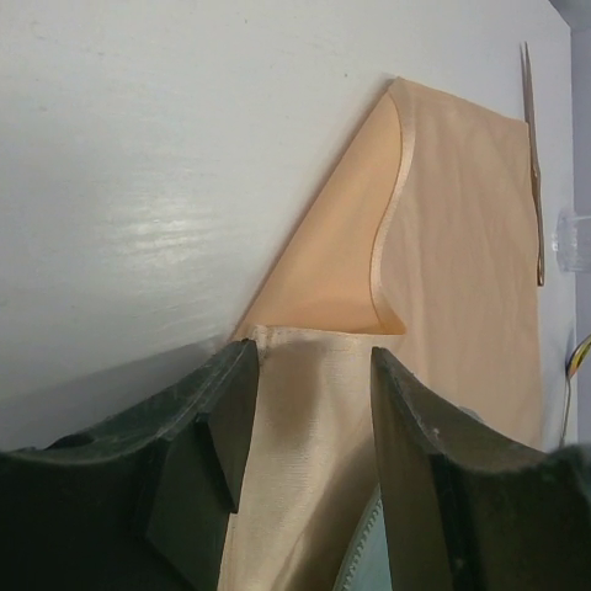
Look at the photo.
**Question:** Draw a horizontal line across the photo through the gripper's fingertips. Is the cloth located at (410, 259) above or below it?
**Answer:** above

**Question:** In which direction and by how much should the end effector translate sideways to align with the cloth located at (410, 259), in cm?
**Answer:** 4.5 cm right

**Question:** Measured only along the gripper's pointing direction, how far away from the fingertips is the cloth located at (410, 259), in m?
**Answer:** 0.091 m

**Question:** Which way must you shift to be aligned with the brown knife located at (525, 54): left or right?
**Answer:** right

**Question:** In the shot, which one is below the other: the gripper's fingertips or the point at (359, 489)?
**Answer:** the point at (359, 489)

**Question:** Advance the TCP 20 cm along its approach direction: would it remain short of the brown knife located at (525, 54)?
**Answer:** yes

